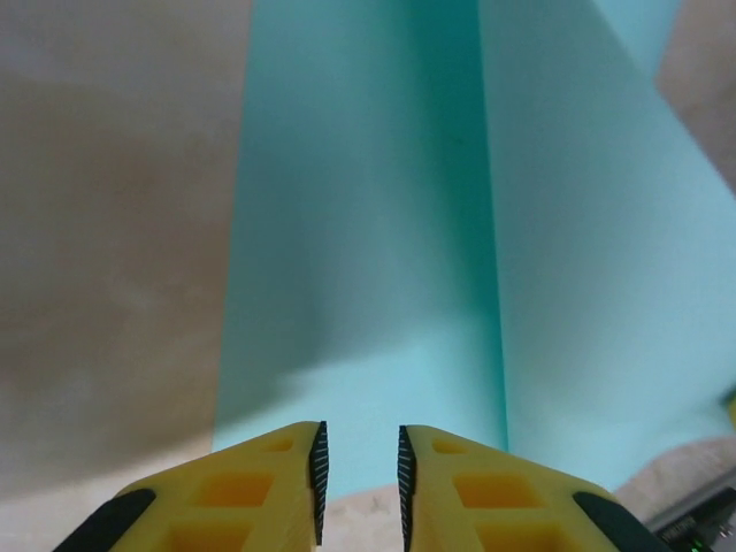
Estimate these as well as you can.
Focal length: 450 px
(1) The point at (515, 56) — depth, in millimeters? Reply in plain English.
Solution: From where the picture was taken, the point at (515, 56) is about 89 mm away.
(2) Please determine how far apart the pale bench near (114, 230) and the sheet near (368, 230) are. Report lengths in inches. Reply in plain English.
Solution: The pale bench near (114, 230) and the sheet near (368, 230) are 1.8 in apart.
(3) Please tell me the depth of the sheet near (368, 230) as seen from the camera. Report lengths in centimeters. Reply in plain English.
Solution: In camera coordinates, the sheet near (368, 230) has a depth of 9.4 cm.
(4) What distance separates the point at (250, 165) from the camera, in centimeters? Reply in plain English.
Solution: From where the picture was taken, the point at (250, 165) is about 7.7 cm away.
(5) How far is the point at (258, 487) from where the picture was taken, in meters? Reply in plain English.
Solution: The estimated depth of the point at (258, 487) from the camera is 0.071 m.
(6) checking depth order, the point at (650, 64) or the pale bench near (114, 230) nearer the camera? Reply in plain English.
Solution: Between the point at (650, 64) and the pale bench near (114, 230), the lens is nearest to the pale bench near (114, 230).
